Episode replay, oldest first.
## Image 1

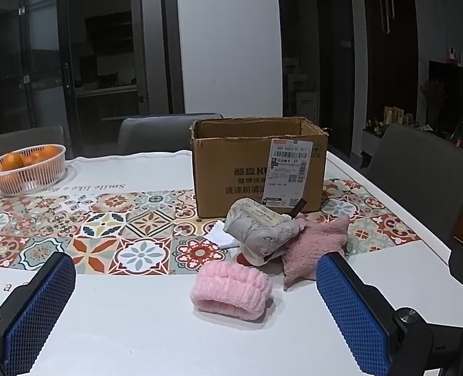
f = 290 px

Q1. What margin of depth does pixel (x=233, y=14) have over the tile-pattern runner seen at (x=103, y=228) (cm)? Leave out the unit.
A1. 97.5

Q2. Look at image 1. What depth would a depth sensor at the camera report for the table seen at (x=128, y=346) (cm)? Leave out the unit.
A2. 27.6

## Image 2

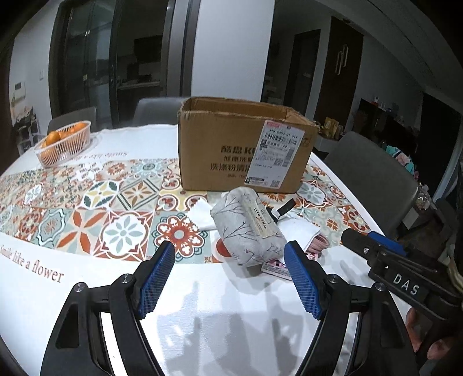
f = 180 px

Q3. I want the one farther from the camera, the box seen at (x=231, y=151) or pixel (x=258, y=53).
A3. pixel (x=258, y=53)

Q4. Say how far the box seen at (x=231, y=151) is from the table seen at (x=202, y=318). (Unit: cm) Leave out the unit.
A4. 24.4

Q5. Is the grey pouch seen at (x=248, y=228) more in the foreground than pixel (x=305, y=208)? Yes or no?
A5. Yes

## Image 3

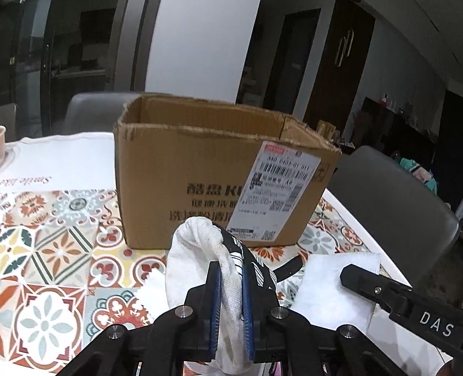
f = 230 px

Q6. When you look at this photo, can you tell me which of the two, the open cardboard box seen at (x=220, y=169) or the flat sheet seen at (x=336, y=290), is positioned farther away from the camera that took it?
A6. open cardboard box

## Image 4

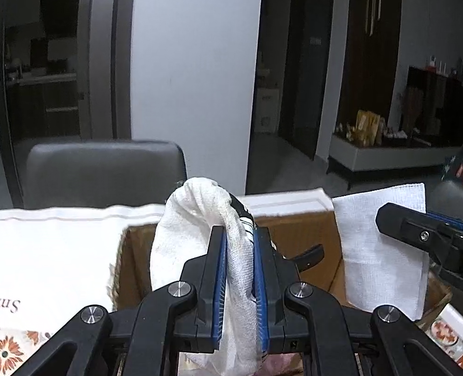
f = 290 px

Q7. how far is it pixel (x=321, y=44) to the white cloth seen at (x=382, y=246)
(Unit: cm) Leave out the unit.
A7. 290.7

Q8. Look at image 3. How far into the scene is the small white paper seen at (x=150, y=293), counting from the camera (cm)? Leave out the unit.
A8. 19.6

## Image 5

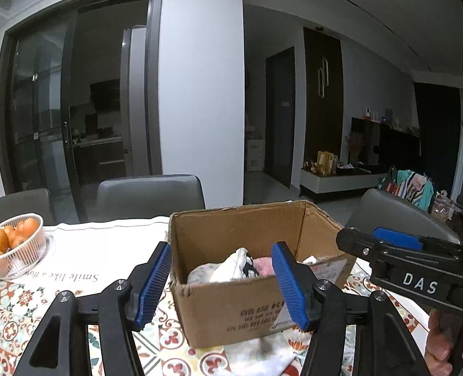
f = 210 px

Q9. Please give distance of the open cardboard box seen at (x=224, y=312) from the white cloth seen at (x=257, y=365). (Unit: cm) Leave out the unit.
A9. 11.5

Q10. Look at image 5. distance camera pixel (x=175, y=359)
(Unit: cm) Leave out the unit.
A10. 20.2

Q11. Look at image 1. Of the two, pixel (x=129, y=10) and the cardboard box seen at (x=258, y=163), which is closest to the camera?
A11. cardboard box seen at (x=258, y=163)

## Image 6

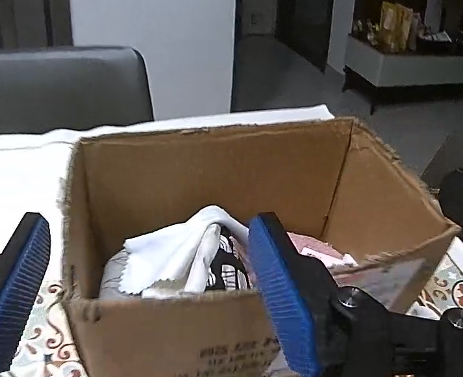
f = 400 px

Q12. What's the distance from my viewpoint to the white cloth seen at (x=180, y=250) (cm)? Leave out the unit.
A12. 24.3

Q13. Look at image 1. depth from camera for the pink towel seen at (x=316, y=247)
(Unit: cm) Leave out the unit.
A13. 38.2

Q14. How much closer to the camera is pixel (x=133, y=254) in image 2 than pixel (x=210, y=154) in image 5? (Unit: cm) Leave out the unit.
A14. 121.4

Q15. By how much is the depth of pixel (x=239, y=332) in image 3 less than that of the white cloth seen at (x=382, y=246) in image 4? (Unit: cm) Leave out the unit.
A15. 6.9

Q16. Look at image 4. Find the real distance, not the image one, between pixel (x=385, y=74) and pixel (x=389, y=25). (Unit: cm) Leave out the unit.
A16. 50.4

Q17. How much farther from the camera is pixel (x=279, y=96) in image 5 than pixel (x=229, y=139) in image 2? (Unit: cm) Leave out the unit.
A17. 274.9

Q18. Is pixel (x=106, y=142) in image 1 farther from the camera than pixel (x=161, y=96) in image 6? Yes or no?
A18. Yes

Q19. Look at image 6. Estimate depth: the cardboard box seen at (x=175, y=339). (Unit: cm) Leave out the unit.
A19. 20.3

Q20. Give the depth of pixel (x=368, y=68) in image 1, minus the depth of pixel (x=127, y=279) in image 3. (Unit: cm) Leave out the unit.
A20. 218.0

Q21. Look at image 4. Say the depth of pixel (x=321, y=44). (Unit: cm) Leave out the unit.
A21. 252.2

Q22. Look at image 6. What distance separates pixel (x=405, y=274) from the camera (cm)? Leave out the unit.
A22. 23.2

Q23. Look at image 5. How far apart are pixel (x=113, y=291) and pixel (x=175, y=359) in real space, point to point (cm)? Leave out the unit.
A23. 23.9

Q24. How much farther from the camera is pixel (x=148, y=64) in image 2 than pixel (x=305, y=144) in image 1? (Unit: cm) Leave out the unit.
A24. 208.2

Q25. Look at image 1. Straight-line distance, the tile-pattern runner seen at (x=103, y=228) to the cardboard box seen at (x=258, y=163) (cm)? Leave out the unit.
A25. 30.4

